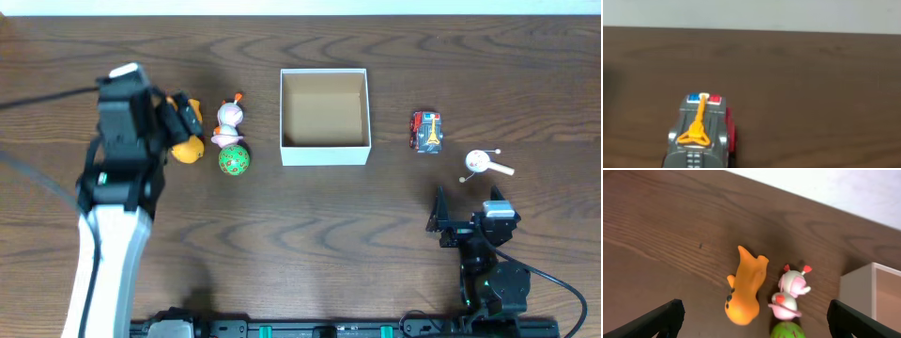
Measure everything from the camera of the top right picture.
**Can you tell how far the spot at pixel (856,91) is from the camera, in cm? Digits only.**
47.4

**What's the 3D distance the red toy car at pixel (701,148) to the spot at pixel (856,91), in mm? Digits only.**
271

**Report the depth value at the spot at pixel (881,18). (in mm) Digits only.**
635

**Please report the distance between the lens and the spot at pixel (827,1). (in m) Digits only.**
0.611

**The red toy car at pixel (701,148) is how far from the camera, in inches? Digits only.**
10.8

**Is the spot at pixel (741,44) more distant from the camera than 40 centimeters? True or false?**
true

